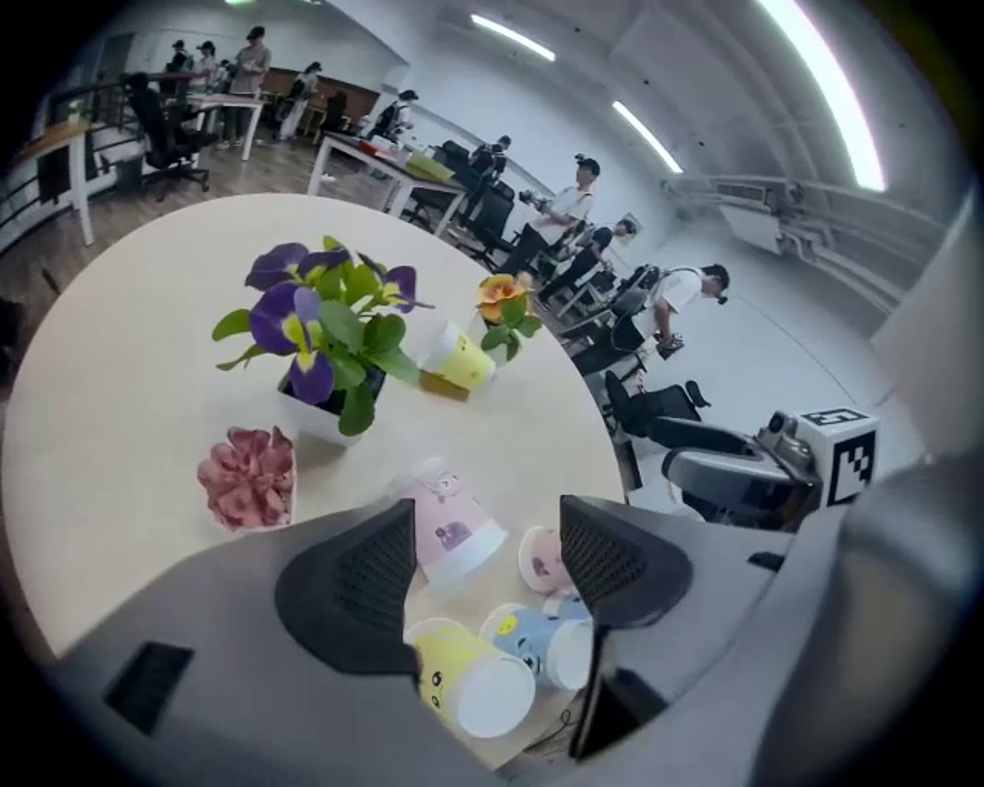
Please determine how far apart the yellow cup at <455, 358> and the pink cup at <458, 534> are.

Straight line: 18.3 cm.

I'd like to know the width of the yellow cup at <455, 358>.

About 5.4 cm, judging by the image.

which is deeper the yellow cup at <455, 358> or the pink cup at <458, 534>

the yellow cup

